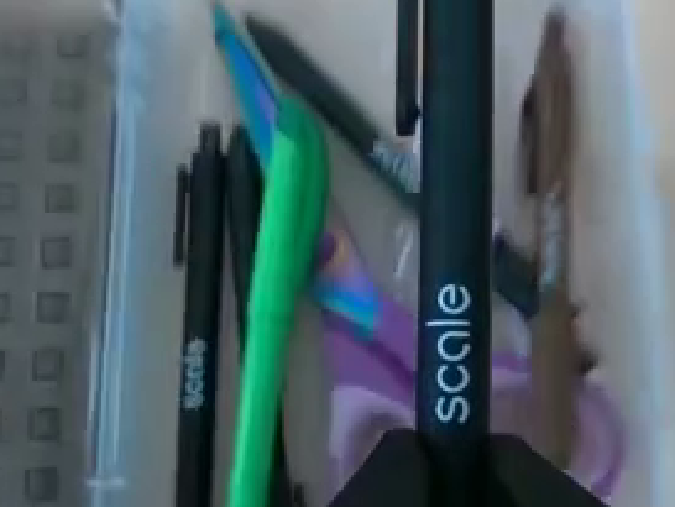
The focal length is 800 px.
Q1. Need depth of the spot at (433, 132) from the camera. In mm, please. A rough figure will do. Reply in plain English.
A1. Maybe 104 millimetres.

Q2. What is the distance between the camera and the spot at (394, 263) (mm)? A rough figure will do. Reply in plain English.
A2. 223 millimetres.

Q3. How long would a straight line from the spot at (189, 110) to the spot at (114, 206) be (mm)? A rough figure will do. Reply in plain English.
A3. About 36 millimetres apart.

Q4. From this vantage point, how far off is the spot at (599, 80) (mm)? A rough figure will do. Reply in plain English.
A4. About 231 millimetres.

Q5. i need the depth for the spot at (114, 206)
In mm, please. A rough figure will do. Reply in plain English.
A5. Roughly 243 millimetres.

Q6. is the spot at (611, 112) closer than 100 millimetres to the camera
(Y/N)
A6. N.

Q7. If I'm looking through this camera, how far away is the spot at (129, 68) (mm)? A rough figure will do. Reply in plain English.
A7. Roughly 256 millimetres from the viewpoint.

